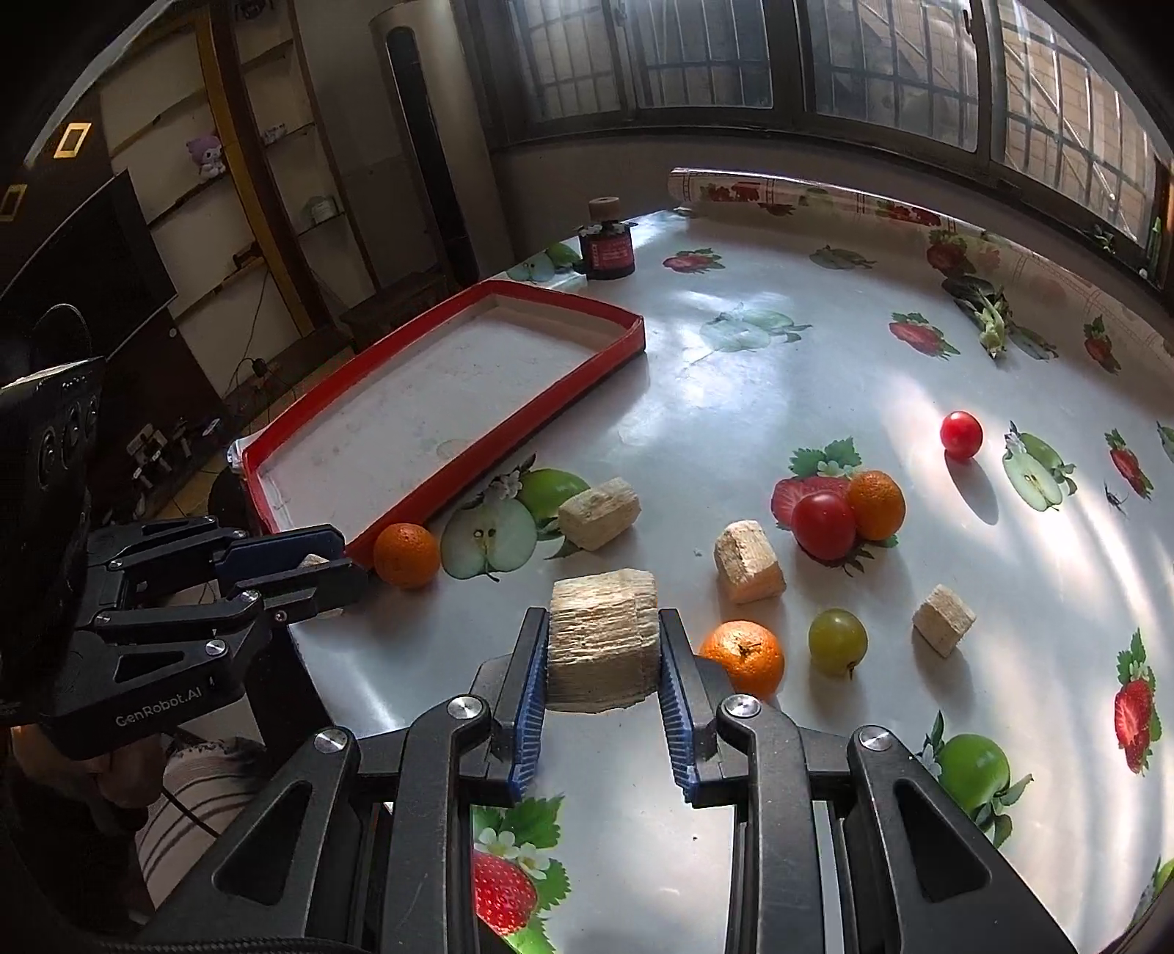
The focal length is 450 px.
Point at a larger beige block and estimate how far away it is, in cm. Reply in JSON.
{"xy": [601, 646], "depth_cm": 10.1}
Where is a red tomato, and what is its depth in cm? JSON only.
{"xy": [822, 525], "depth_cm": 19.4}
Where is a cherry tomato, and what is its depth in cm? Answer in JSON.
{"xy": [960, 434], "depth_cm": 21.5}
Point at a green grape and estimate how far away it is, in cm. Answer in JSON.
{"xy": [836, 641], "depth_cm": 16.0}
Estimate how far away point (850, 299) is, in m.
0.377
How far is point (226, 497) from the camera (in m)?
0.315
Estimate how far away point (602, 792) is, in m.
0.155
